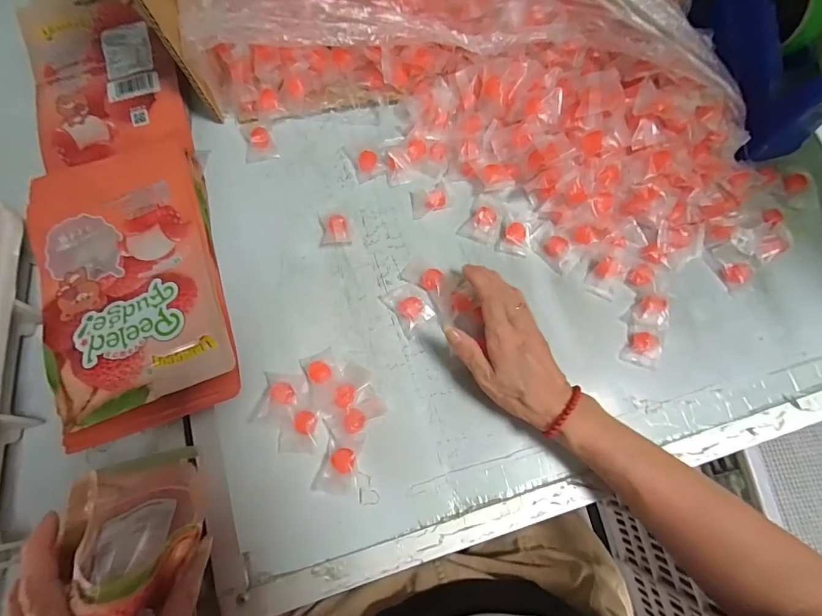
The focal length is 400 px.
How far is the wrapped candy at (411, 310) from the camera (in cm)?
39.2
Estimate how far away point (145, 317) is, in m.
0.36
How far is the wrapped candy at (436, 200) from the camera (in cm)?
42.9
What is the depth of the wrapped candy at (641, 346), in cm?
38.0
